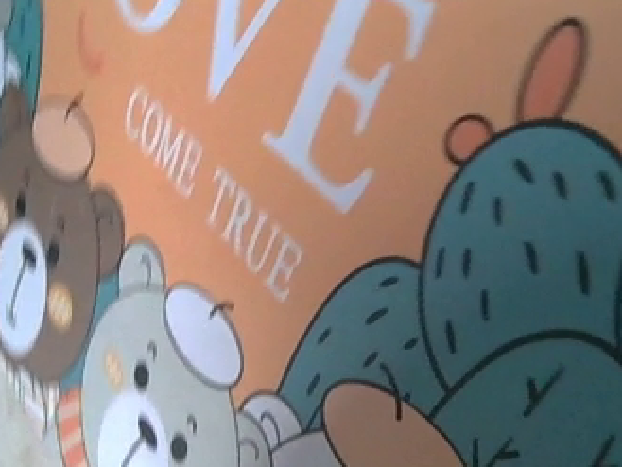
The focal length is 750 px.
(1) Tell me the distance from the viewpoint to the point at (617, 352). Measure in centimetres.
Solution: 5.9 cm
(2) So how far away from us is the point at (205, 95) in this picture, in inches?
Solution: 3.9 in
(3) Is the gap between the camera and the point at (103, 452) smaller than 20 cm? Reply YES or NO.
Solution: YES
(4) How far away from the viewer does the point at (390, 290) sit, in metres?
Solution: 0.076 m
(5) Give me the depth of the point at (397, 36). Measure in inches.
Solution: 3.0 in
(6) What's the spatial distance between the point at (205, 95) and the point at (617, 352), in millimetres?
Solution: 62 mm
